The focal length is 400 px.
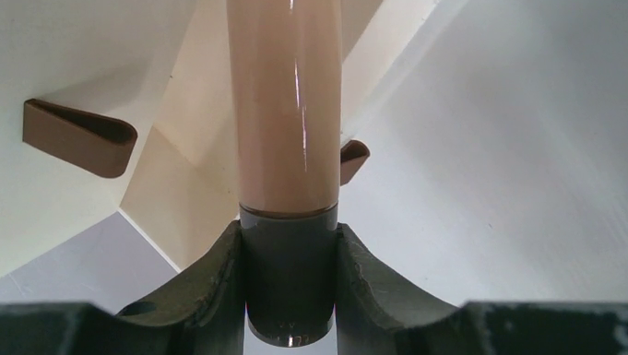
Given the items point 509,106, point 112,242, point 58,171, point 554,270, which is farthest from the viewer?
point 112,242

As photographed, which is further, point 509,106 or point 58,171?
point 509,106

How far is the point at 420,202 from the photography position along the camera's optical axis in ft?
1.03

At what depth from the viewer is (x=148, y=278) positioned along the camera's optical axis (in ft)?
1.16

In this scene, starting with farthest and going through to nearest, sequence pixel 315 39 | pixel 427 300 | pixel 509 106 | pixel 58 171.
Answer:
pixel 509 106 > pixel 58 171 > pixel 315 39 > pixel 427 300

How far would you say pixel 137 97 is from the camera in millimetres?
158

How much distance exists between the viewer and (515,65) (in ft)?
0.79

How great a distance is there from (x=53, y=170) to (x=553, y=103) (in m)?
0.27

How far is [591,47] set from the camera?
0.725ft

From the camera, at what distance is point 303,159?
0.11m

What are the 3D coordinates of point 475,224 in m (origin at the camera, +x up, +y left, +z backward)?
(-0.035, -0.120, -0.299)

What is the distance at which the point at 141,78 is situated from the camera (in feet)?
0.49

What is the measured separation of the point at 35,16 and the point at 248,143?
63 millimetres

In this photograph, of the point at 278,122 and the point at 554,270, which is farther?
the point at 554,270

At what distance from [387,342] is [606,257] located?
0.882ft

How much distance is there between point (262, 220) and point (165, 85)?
0.293ft

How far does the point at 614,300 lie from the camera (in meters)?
0.27

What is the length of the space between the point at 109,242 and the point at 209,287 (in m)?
0.31

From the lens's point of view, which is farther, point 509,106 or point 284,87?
point 509,106

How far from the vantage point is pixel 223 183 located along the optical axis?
287 millimetres

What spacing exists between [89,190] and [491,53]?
9.49 inches

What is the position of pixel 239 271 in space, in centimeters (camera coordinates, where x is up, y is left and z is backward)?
(-2.8, 2.2, -11.6)

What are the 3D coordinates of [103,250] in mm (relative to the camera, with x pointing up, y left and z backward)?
(-64, 186, -339)
